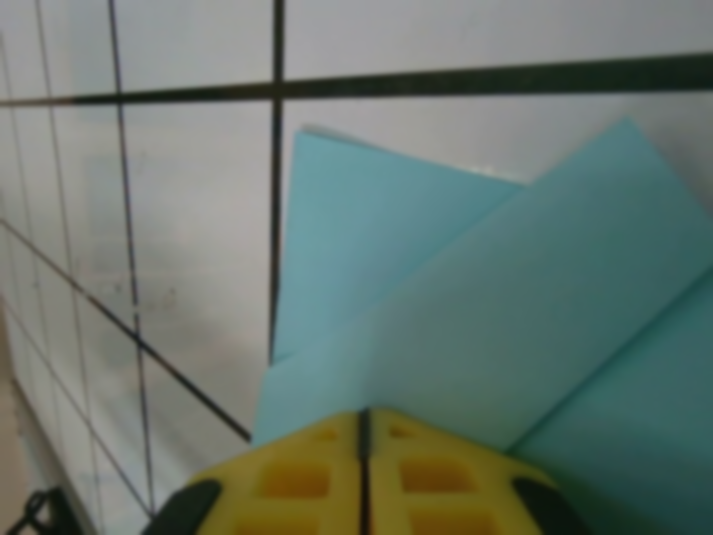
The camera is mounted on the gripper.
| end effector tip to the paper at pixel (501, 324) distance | 40 mm |
